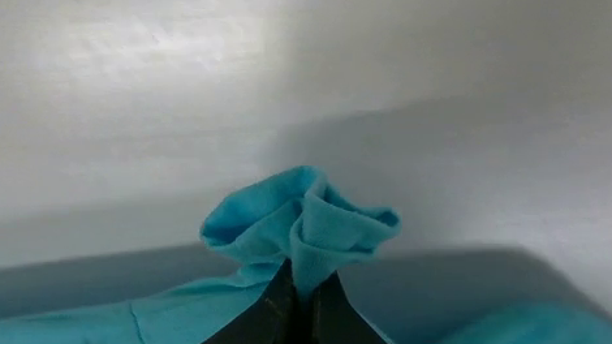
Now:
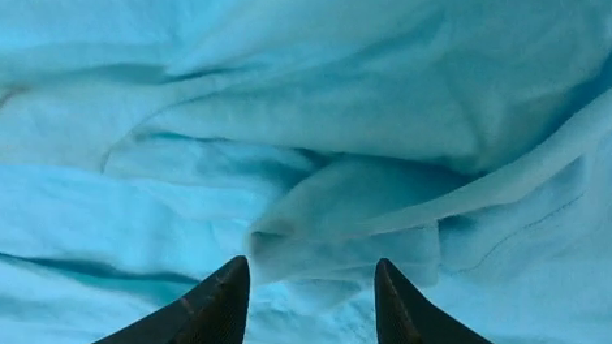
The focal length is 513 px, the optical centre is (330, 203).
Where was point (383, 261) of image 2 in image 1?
on the gripper
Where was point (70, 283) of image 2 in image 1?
out of view
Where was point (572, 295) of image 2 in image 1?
out of view
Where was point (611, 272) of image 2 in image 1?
out of view
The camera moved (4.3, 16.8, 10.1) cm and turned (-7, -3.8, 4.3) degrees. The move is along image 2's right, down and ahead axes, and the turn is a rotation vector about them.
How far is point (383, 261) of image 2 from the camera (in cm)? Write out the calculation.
Same point in image 1: it moves with the camera, so can't triangulate
Depth ≈ 14.2 cm
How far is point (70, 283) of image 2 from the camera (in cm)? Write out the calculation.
Same point in image 1: out of view, so can't triangulate
Depth ≈ 21.7 cm
